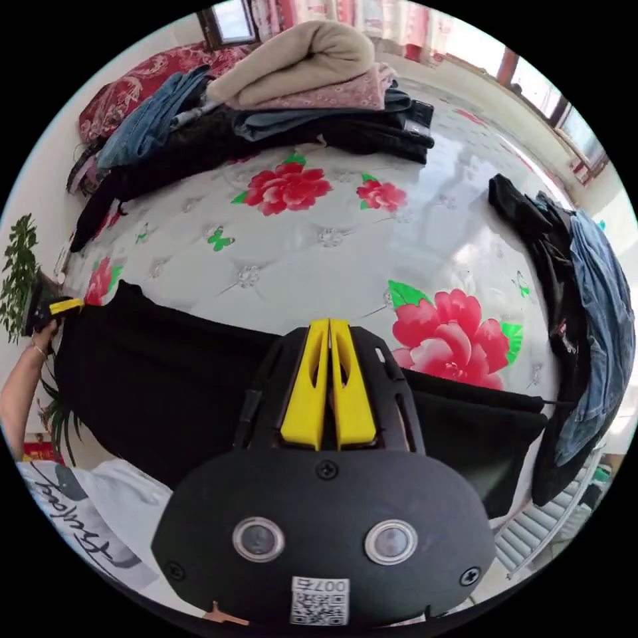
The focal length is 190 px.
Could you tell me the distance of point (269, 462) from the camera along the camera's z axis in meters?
0.05

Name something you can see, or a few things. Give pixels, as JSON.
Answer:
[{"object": "pants", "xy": [166, 385]}]

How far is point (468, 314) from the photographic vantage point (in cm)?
18.8

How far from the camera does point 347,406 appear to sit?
68 mm

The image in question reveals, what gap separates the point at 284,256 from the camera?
0.21 m

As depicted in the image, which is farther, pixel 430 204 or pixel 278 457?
pixel 430 204

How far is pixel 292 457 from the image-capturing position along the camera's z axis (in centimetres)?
4.7

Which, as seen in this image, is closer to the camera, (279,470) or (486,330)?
(279,470)

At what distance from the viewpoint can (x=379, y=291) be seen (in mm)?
199

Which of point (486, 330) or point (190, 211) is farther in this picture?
point (190, 211)

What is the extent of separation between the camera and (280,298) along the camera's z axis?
20.4cm

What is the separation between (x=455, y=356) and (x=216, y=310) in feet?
0.94

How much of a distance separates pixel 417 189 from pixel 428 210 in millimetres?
49

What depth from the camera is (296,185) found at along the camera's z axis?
23.7 cm

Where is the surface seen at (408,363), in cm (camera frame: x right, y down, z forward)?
(9.2, 4.0, 18.3)

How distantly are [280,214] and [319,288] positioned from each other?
0.416ft

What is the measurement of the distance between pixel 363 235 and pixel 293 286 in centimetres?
10.9

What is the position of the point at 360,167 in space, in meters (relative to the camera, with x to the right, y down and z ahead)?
(0.065, -0.264, 0.241)
